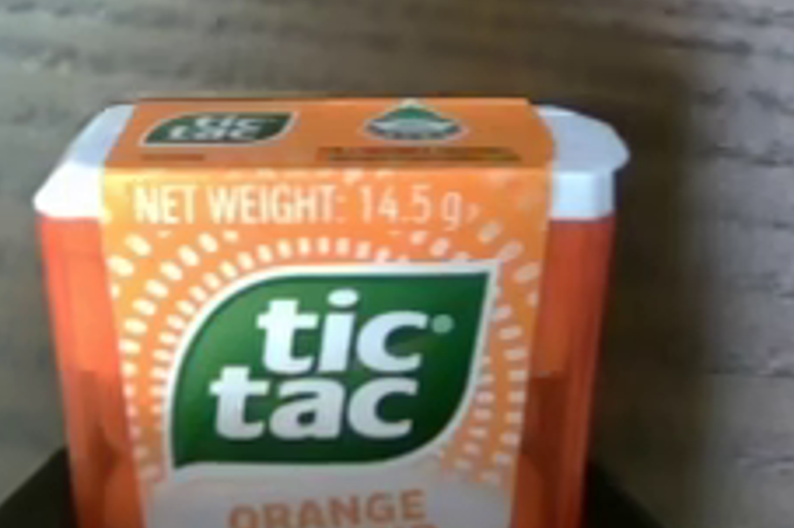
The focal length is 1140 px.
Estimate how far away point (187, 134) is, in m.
0.073
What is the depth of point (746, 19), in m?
0.082
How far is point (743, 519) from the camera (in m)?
0.093
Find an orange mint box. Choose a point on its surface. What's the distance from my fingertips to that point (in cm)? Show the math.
Where the fingertips would meet: at (307, 527), depth ≈ 9.6 cm
Orange mint box: at (323, 260), depth ≈ 6.8 cm
Forward = object depth - fingertip depth = 6.8 - 9.6 = -2.8 cm
Right of the fingertips ≈ 0.1 cm
Down from the fingertips ≈ -2.7 cm
Straight-line distance = sqrt(forward^2 + right^2 + down^2) = sqrt((-2.8)^2 + 0.1^2 + (-2.7)^2) = 3.9 cm
